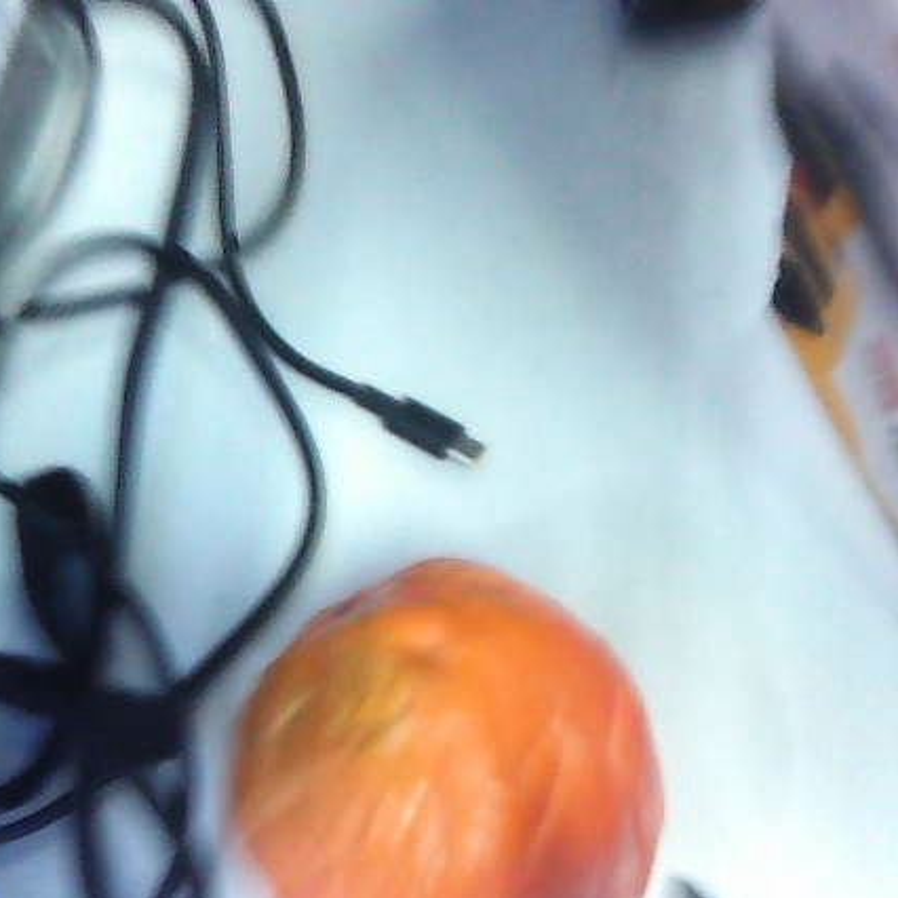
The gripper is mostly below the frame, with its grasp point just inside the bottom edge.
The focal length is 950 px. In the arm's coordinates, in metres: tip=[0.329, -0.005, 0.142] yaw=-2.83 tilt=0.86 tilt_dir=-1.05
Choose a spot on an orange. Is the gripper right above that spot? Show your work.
Orange: pixel (447, 785)
Spot straight below the gripper: (417, 876)
Gap right in the picture ≈ 0.005 m
Gap up in the picture ≈ 0.013 m
Picture right, in the arm's axes = (cos(yaw), sin(yaw)) = (cos(-2.83), sin(-2.83)) = (-0.952, -0.307)
Picture up, in the arm's axes = (-sin(yaw), cos(yaw)) = (0.307, -0.952)
Move = gap right × picture right + gap up × picture up = 0.005 × (-0.952, -0.307) + 0.013 × (0.307, -0.952) = (-0.001, -0.014) m
New position = tip + move = (0.329, -0.005) + (-0.001, -0.014) = (0.328, -0.019) m
Length of the move = √((-0.001)² + (-0.014)²) = 0.014 m
Lined up (within 0.02 m)? 0.014 < 0.02, so yes
